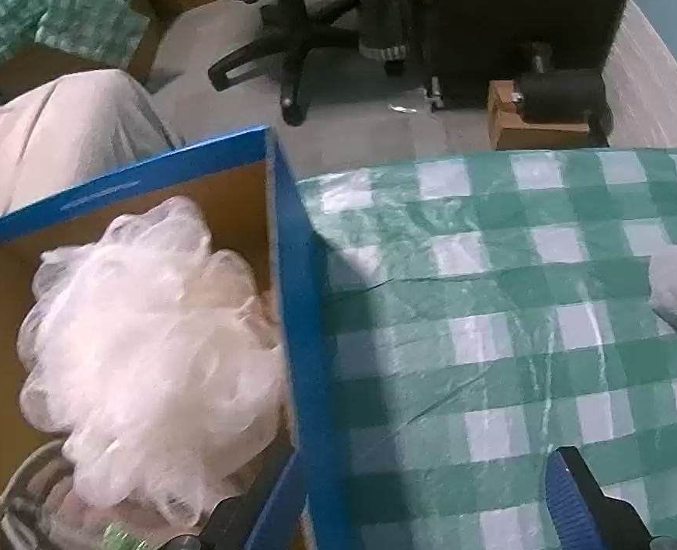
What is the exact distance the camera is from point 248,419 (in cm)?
18.8

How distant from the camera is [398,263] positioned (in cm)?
31.5

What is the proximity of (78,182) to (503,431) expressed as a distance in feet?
2.894

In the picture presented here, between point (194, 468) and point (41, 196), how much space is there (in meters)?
0.825

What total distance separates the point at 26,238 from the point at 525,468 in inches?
14.14

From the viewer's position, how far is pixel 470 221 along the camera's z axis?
0.318 metres

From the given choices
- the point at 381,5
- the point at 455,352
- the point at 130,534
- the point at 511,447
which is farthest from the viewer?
the point at 381,5

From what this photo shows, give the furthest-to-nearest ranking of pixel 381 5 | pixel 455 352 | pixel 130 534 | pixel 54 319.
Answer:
pixel 381 5 → pixel 455 352 → pixel 54 319 → pixel 130 534

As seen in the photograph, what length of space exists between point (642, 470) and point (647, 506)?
0.024 m

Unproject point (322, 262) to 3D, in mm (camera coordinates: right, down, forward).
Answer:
(-11, -8, 325)

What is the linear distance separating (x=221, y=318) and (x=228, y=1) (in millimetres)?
1942

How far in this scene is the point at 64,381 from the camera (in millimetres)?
190

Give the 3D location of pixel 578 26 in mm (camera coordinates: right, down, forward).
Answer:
(540, -621, 931)

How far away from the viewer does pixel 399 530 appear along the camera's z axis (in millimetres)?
246

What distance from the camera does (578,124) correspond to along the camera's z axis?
105.9 cm

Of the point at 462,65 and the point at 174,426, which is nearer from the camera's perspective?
the point at 174,426

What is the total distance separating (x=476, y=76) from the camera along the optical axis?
1.149 metres

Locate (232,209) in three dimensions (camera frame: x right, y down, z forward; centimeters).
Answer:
(-6.5, -4.1, 28.7)

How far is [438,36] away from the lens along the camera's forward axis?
3.307 ft

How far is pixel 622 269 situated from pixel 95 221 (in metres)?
0.350

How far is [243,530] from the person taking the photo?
81 mm

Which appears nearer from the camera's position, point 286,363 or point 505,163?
point 286,363

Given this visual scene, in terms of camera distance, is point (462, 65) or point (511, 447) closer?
point (511, 447)
